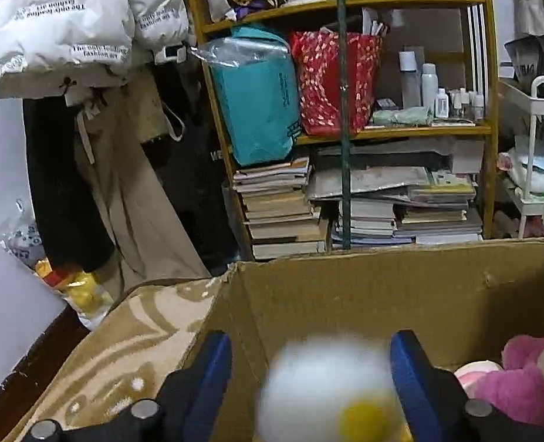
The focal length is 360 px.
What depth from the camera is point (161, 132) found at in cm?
91.1

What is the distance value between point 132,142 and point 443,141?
786 mm

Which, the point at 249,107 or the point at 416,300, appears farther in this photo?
the point at 249,107

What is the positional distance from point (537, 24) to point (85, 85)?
1135 millimetres

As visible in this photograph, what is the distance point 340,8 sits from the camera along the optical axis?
668 mm

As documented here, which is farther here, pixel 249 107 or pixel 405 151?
pixel 405 151

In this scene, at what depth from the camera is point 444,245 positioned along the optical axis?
0.204 meters

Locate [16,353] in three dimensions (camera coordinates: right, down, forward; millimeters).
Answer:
(-792, 378, 846)

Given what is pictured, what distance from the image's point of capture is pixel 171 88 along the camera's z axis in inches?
37.71

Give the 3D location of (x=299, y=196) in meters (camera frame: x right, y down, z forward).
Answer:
(0.069, -0.063, 0.916)

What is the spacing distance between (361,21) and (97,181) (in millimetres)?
730

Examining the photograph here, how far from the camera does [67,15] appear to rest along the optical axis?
0.485m

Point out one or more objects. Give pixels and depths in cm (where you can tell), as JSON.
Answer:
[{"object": "cardboard box", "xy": [375, 285], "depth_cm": 21.9}, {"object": "blurred white-and-yellow plush", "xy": [328, 414]}]

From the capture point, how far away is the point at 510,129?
0.774 metres

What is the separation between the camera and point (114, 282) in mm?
938

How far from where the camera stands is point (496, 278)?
0.655ft

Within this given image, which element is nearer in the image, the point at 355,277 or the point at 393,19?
the point at 355,277

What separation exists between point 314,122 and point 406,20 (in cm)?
46.9
